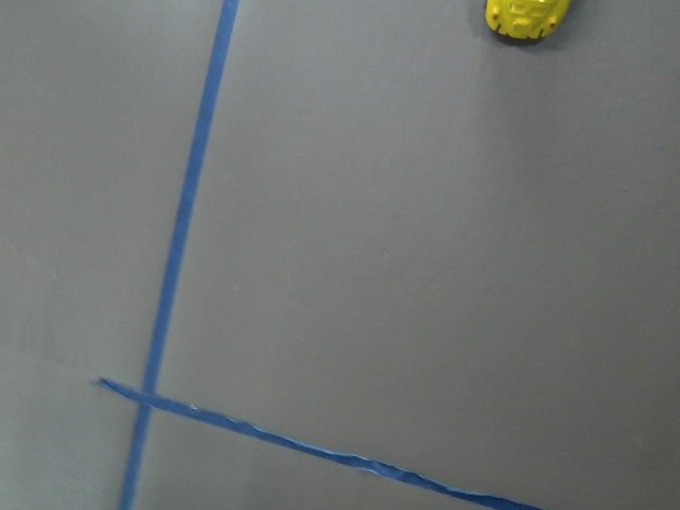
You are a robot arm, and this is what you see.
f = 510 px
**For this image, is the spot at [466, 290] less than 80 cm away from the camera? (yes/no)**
yes

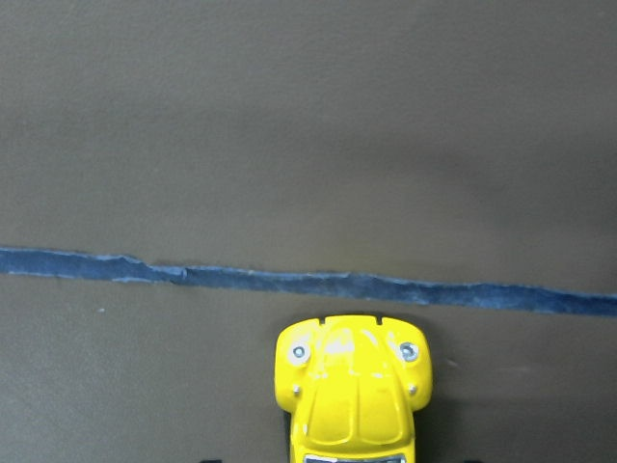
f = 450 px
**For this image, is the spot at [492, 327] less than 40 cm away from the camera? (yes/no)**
yes

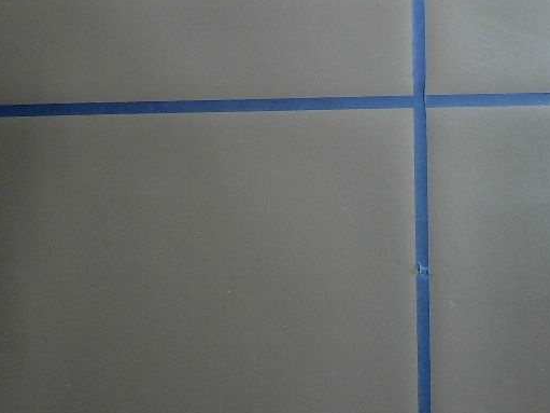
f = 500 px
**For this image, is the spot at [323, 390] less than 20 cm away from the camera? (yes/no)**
no

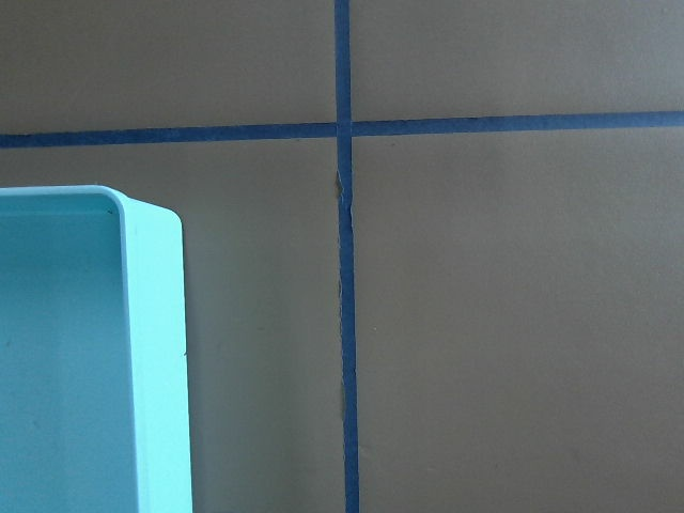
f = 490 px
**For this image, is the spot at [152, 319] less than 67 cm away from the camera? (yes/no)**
yes

